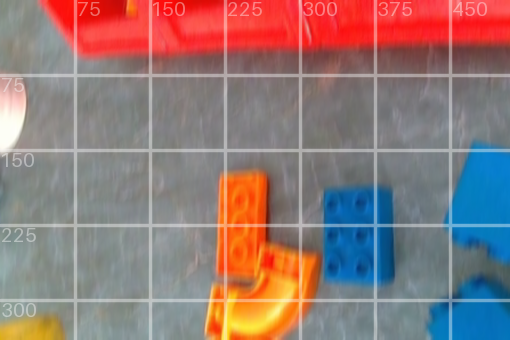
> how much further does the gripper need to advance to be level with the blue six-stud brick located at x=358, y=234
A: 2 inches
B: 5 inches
B
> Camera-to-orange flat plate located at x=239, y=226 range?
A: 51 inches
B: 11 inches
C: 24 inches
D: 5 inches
B
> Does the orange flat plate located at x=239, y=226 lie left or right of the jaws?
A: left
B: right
A
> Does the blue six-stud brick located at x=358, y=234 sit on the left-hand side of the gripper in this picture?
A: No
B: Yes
A
